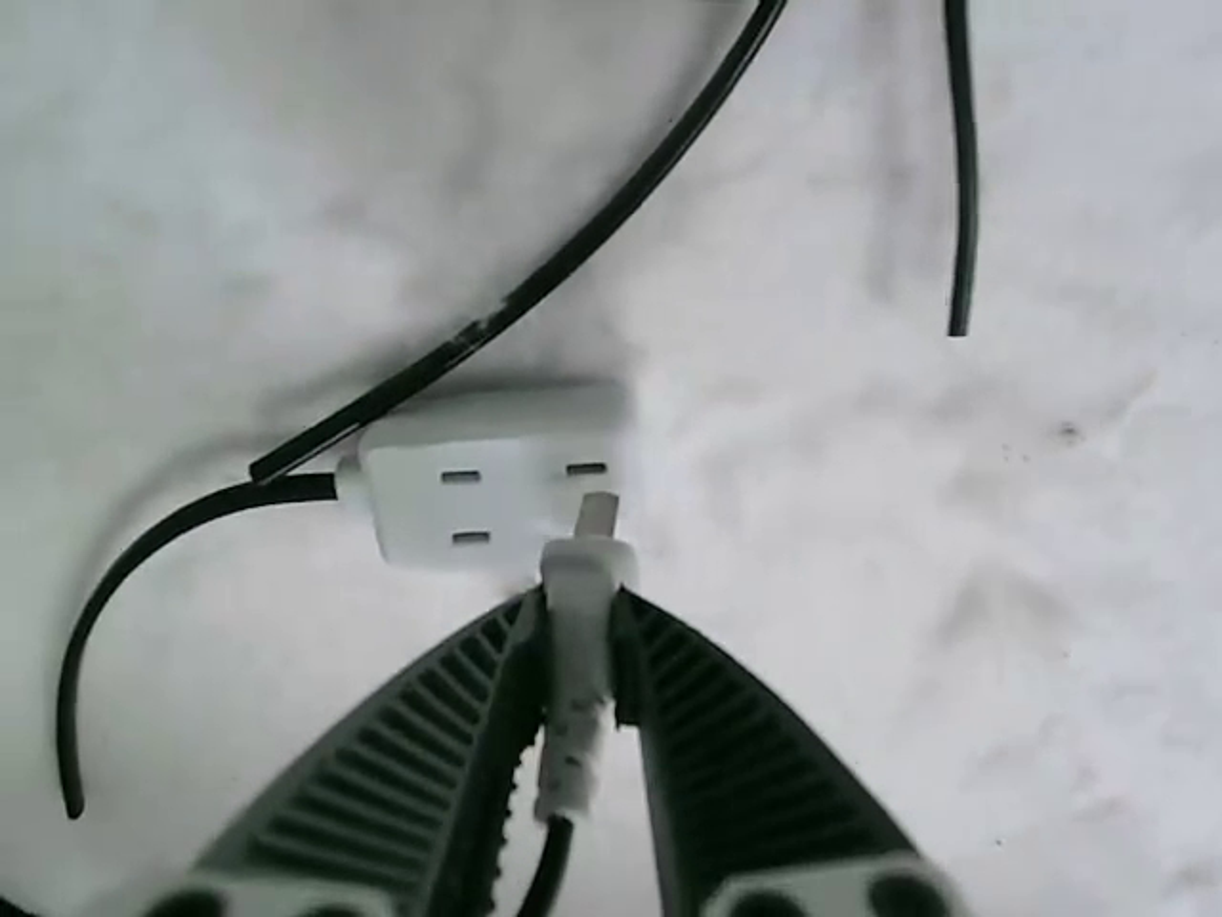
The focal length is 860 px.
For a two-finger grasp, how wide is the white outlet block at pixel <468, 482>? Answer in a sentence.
From the image, the width of the white outlet block at pixel <468, 482> is estimated at 36 millimetres.
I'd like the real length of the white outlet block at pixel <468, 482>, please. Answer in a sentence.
The span of the white outlet block at pixel <468, 482> along its longest direction is 58 millimetres.
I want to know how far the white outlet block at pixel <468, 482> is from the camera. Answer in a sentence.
The picture puts the white outlet block at pixel <468, 482> at a depth of 169 millimetres.
